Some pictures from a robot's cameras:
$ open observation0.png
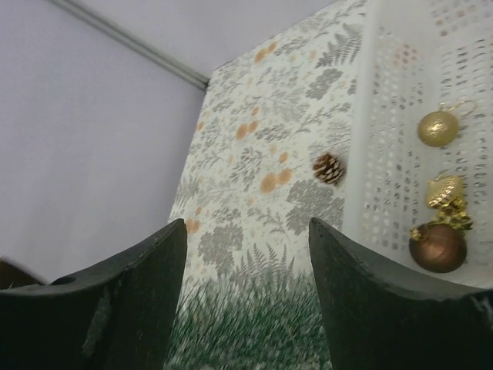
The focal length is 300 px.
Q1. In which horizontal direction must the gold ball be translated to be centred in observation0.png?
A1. left

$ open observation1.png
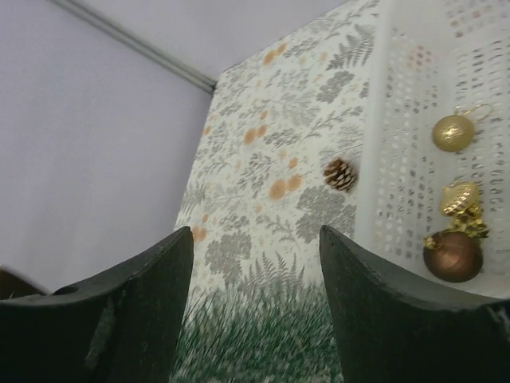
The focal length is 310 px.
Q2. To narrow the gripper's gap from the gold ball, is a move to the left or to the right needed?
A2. right

